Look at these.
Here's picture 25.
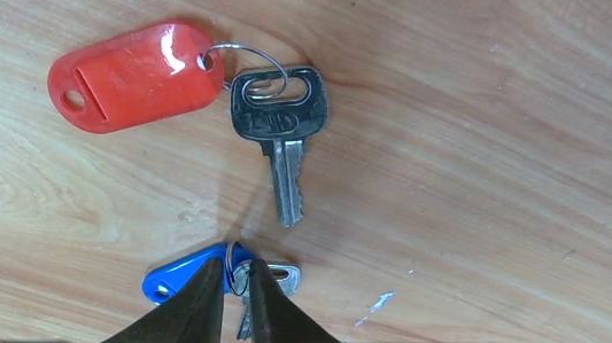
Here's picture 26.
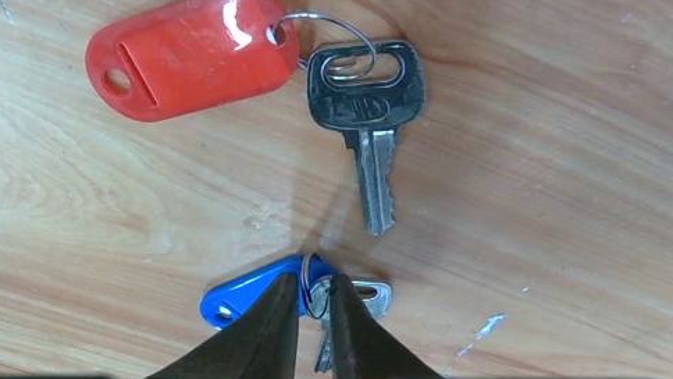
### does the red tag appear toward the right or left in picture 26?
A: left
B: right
A

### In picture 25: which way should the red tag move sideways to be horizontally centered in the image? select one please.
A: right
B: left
A

